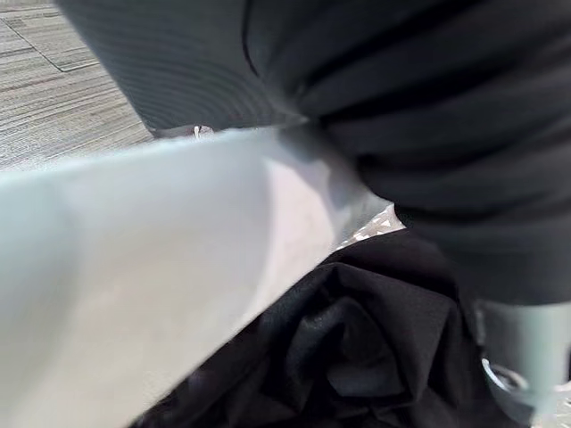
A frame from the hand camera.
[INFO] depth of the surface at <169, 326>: 7.0 cm
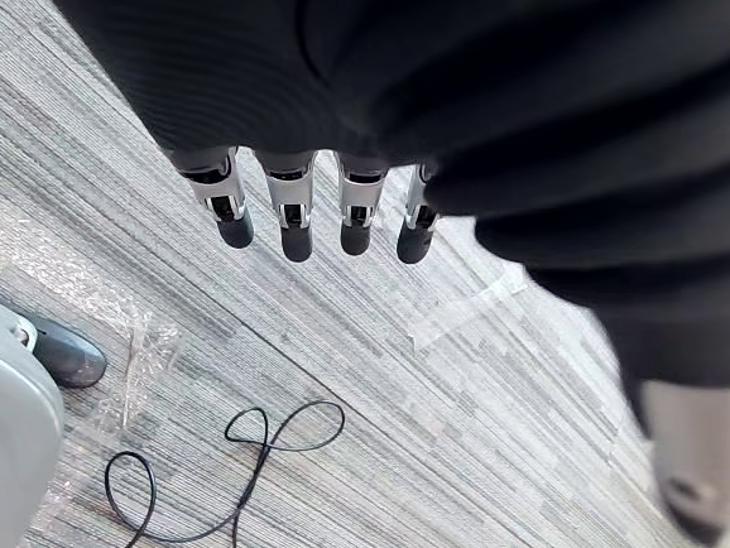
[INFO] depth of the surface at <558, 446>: 95.9 cm
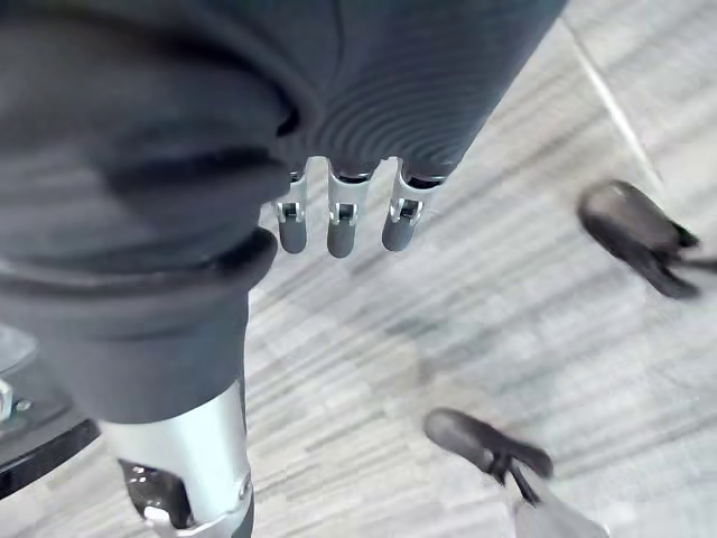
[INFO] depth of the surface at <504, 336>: 49.1 cm
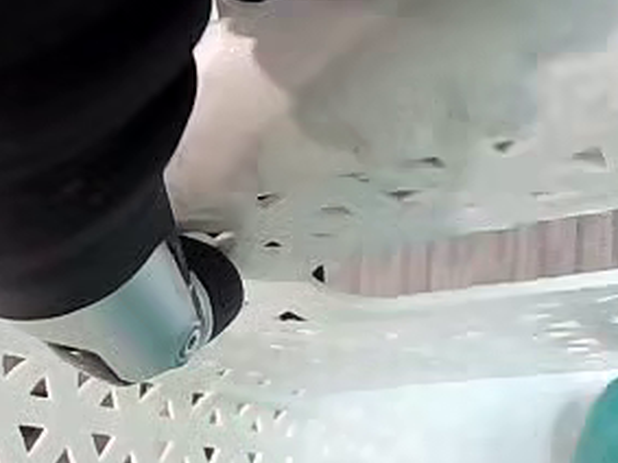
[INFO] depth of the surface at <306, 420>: 27.4 cm
